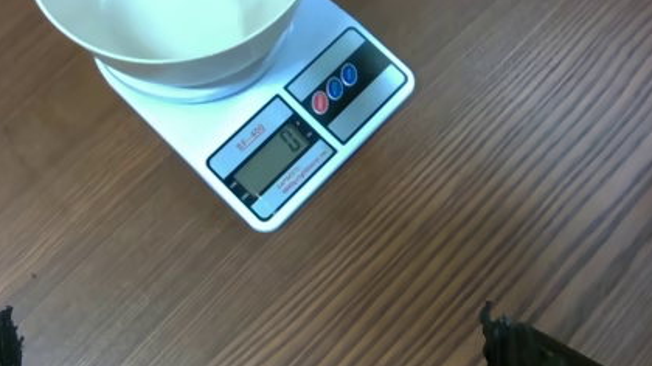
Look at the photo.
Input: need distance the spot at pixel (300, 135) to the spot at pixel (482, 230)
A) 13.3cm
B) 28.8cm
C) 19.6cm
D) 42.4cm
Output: A
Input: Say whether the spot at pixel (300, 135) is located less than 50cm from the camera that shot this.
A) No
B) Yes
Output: B
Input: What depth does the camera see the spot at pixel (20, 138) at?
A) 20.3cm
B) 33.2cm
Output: B
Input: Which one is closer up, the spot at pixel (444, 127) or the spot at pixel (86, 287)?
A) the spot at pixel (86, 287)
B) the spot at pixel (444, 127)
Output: A
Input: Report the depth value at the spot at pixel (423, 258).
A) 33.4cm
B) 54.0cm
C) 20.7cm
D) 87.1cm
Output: A
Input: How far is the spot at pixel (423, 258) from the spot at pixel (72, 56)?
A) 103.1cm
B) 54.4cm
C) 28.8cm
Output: C
